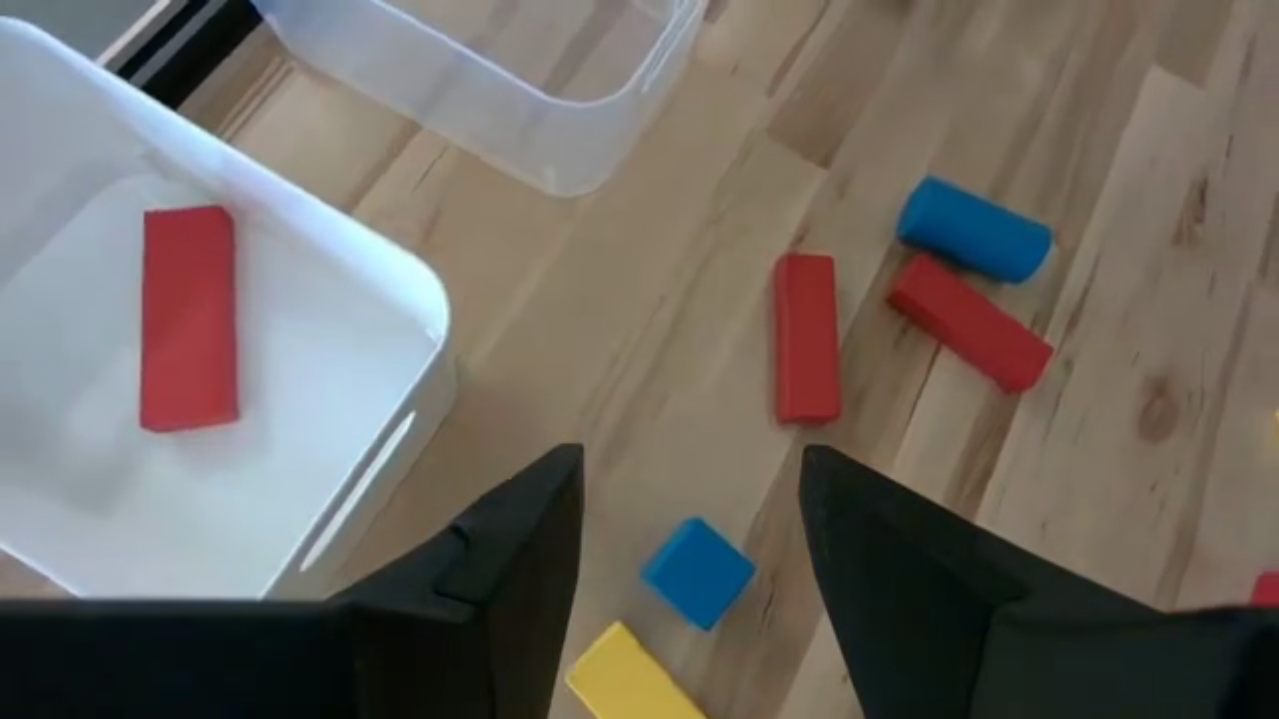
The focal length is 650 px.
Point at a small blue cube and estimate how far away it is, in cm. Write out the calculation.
Location: (698, 572)
Edges: (662, 543), (732, 602)
Size in pixels = √((732 - 662)² + (602 - 543)²) = 92 px
Real size ≈ 3.4 cm
Depth = focal length · real size / size in pixels = 650 · 3.4 / 92 = 24.0 cm
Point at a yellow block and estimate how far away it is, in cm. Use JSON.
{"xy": [630, 674], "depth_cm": 24.9}
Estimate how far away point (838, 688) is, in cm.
26.5
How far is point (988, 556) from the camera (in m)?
0.07
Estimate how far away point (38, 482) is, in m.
0.25
